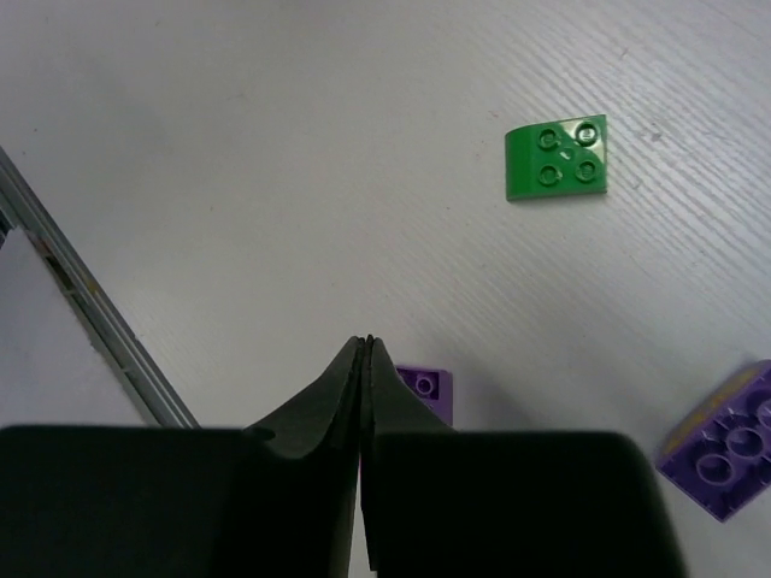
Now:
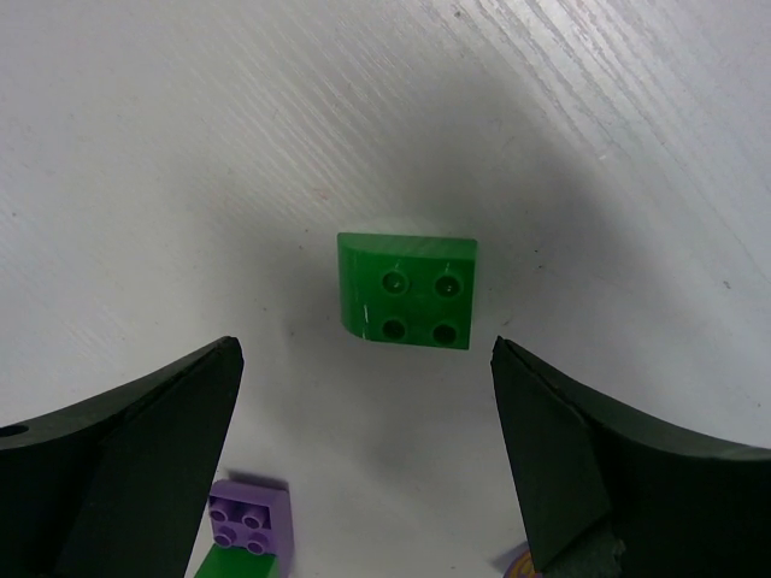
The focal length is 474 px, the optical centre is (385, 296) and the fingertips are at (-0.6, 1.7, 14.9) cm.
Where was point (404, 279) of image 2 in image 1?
[554, 133]
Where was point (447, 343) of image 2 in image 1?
[589, 181]
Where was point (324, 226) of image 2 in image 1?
[496, 133]
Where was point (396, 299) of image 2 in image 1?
[548, 152]
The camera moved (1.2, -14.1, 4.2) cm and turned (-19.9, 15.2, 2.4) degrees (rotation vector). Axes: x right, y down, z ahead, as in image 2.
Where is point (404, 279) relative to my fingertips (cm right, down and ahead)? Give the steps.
Same point in image 1: (554, 133)
Lens distortion: small
Corrected for the turn = (554, 133) rotated by (19.9, -15.2, -2.4) degrees = (429, -74)
Disparity in y = -74 − 279 = -353 px
Pixels from centre = -74 − 296 = -370 px
Depth = (focal length × move down − pixels from centre × move ahead) / disparity = (474 × (-14.1) − (-370) × 4.2) / (-353) = (-6683.4 − (-1554)) / (-353) = -5129.4 / (-353) = 14.5 cm
Right of the camera = (x − centre x) × depth / focal length = (404 − 385) × 14.5 / 474 = 0.6 cm
Down from the camera = (y − centre y) × depth / focal length = (279 − 296) × 14.5 / 474 = -0.5 cm
Offset = (right, down, depth) − fingertips = (0.6, -0.5, 14.5) − (-0.6, 1.7, 14.9) = (1.2, -2.2, -0.4) cm
If I closed now, would that point be between the fingertips? maybe
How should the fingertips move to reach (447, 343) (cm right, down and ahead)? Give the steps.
Same point in image 1: (589, 181)
Lens distortion: small
Corrected for the turn = (589, 181) rotated by (19.9, -15.2, -2.4) degrees = (463, -7)
Disparity in y = -7 − 343 = -350 px
Pixels from centre = -7 − 296 = -303 px
Depth = (focal length × move down − pixels from centre × move ahead) / disparity = (474 × (-14.1) − (-303) × 4.2) / (-350) = (-6683.4 − (-1272.6)) / (-350) = -5410.8 / (-350) = 15.5 cm
Right of the camera = (x − centre x) × depth / focal length = (447 − 385) × 15.5 / 474 = 2.0 cm
Down from the camera = (y − centre y) × depth / focal length = (343 − 296) × 15.5 / 474 = 1.5 cm
Offset = (right, down, depth) − fingertips = (2.0, 1.5, 15.5) − (-0.6, 1.7, 14.9) = (2.6, -0.2, 0.6) cm
If I closed now, would that point be between the fingertips? maybe
